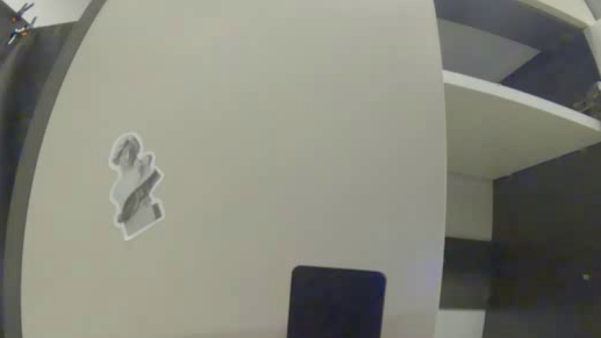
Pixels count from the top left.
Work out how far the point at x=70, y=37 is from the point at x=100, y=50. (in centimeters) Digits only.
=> 4
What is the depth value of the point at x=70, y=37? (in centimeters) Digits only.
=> 24
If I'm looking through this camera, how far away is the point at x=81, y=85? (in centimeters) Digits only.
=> 23
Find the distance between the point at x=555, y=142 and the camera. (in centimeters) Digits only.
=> 34
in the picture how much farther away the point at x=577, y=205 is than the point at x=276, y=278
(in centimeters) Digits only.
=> 14
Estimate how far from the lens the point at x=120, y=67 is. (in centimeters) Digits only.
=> 23
